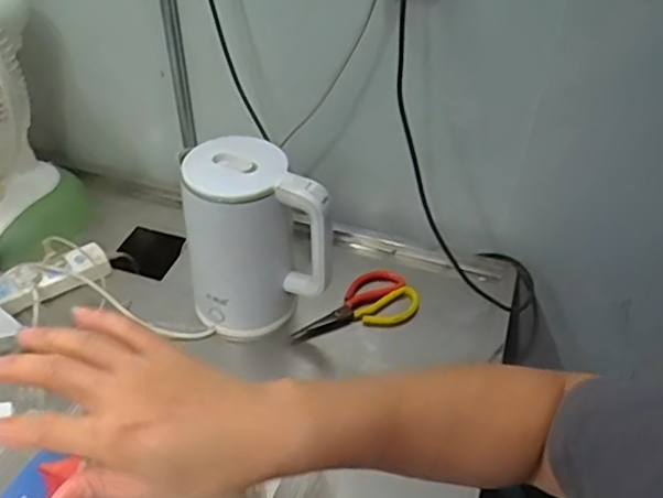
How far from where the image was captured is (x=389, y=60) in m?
0.75

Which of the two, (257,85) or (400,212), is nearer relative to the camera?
(257,85)

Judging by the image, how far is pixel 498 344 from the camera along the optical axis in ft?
2.79

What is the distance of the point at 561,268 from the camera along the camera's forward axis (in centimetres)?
96.8

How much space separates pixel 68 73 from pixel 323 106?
0.43 metres

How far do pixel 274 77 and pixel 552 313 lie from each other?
0.58m

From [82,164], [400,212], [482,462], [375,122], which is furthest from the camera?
[82,164]

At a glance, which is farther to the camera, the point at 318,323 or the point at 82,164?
the point at 82,164

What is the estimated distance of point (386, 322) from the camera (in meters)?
0.88

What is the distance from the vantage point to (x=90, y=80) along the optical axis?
39.65 inches

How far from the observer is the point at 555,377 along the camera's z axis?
1.345 ft

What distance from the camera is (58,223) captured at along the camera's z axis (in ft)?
3.19

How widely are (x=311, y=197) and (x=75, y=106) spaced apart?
553 mm

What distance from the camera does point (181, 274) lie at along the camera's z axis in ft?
2.97

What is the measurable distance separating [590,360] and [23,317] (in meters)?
0.88

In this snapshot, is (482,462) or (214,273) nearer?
(482,462)

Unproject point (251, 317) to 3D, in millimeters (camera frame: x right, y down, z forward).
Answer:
(-105, 90, 843)

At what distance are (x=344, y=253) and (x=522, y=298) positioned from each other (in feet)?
0.90

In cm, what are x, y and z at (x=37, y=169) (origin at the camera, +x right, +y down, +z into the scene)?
(-44.4, -12.1, 97.0)

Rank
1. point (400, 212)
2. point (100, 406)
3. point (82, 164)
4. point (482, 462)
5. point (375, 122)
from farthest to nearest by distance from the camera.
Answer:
point (82, 164) > point (400, 212) > point (375, 122) > point (482, 462) > point (100, 406)

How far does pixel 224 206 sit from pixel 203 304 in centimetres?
17.6

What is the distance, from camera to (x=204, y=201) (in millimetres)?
730

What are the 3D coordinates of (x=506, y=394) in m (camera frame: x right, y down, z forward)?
(0.108, 0.091, 0.398)
